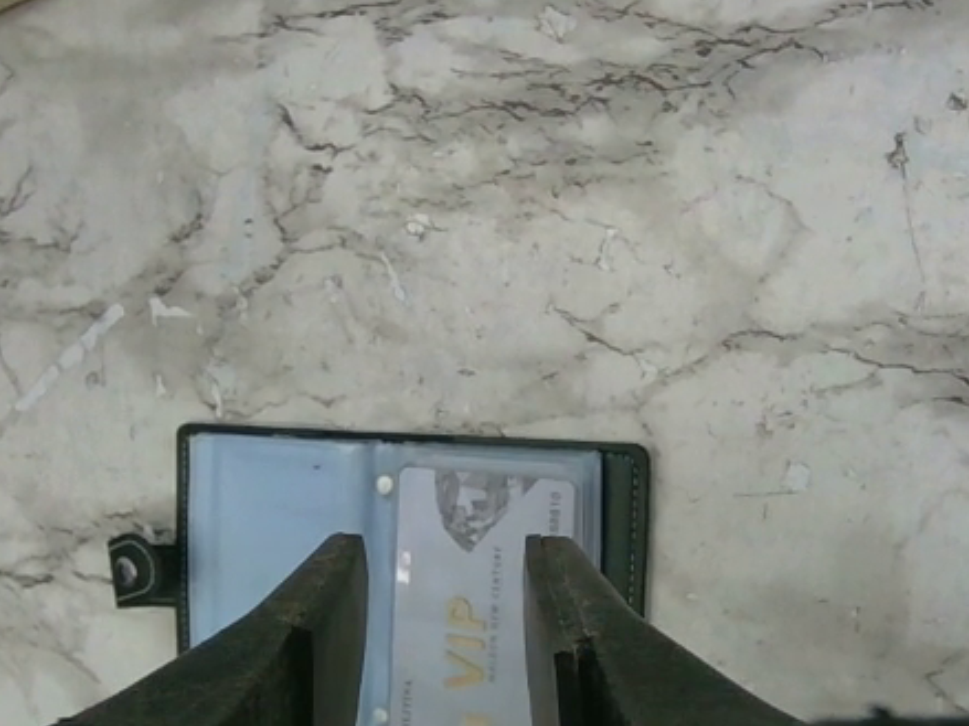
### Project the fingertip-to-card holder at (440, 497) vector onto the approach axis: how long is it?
around 3.2 inches

